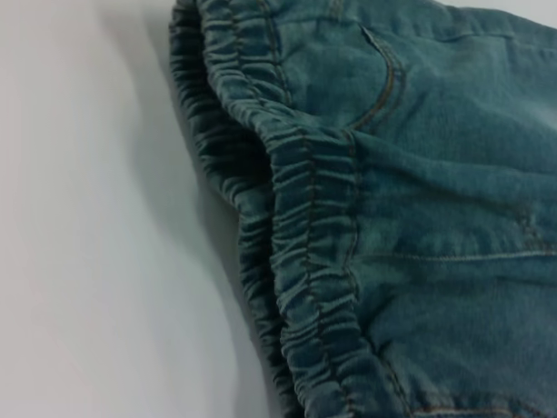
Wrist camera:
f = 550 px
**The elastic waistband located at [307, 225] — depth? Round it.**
9 in.

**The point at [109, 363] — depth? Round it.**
8 in.

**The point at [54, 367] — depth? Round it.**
7 in.

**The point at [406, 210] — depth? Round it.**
10 in.

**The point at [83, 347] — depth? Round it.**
7 in.

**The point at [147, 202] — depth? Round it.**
9 in.

